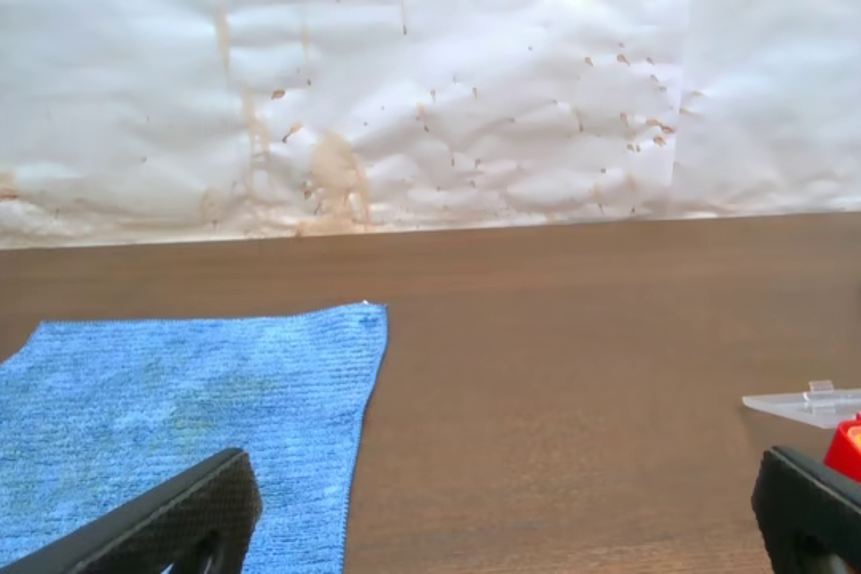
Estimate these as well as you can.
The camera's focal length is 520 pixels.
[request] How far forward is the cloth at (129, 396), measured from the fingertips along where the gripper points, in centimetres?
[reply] Roughly 20.5 cm.
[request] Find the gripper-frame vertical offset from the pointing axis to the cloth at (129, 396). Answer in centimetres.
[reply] Move 15.7 cm down.
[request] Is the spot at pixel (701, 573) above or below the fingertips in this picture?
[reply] In the picture, the spot at pixel (701, 573) is below the fingertips.
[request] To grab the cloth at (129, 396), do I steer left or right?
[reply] Going by the photo, left.
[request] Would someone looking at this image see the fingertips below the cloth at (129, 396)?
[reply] Yes.
